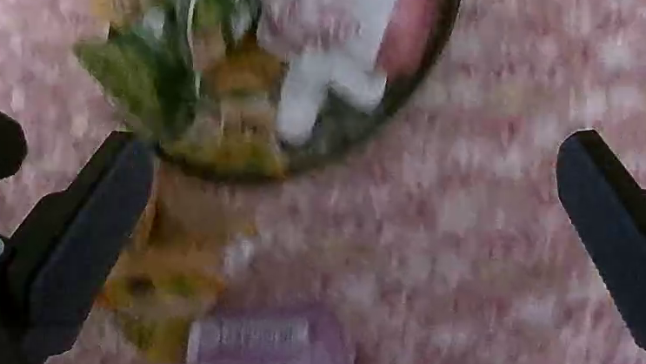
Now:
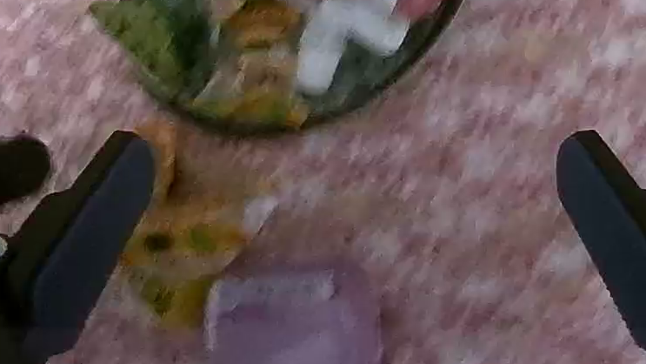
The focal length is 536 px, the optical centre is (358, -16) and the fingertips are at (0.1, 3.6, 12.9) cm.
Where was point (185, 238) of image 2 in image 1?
[165, 280]
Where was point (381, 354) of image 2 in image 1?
out of view
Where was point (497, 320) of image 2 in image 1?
out of view
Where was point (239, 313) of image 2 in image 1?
[218, 354]
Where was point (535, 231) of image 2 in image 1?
[508, 281]
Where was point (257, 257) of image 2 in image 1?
[236, 301]
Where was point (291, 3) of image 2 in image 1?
[273, 52]
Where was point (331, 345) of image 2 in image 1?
out of view
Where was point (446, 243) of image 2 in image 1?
[420, 291]
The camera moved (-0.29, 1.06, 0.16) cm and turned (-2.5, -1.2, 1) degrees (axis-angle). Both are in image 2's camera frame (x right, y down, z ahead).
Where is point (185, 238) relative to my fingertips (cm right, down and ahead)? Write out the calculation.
In image 1: (165, 280)
Lens distortion: too large to triangulate
Depth by eye: about 14.9 cm
Right of the camera: about -5.5 cm
Down from the camera: about 8.0 cm
Offset = (right, down, depth) - fingertips = (-5.5, 8.0, 14.9) - (0.1, 3.6, 12.9) = (-5.6, 4.4, 2.0) cm
Between the fingers? no
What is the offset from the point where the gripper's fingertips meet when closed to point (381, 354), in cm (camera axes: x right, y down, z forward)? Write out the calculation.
In image 1: out of view, so can't triangulate
Depth by eye: about 14.2 cm
Right of the camera: about 0.7 cm
Down from the camera: about 11.8 cm
Offset = (right, down, depth) - fingertips = (0.7, 11.8, 14.2) - (0.1, 3.6, 12.9) = (0.6, 8.2, 1.3) cm
Between the fingers? no
